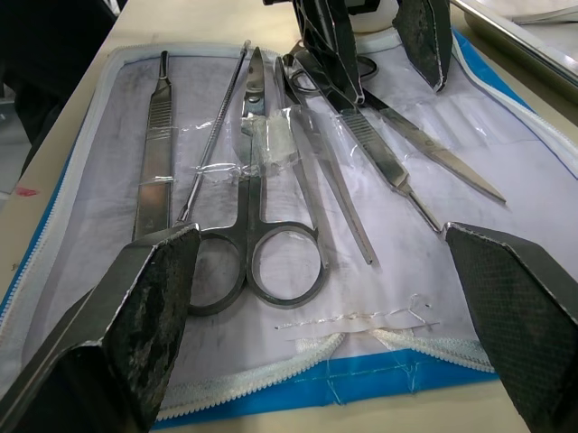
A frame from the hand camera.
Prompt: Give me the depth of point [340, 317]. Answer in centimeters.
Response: 9.0 centimeters

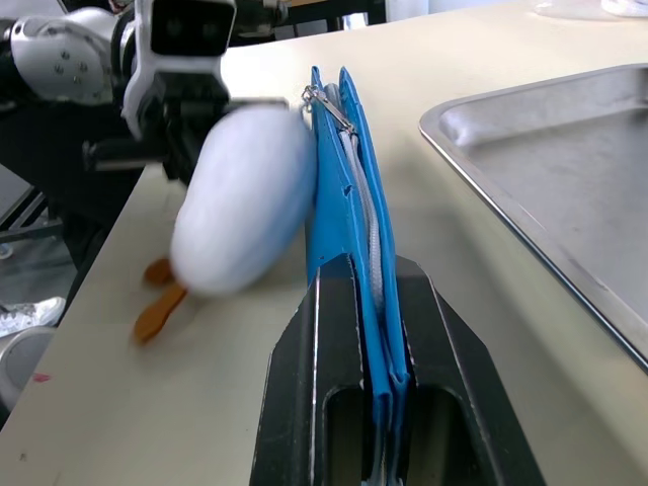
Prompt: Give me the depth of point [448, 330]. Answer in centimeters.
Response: 6.7 centimeters

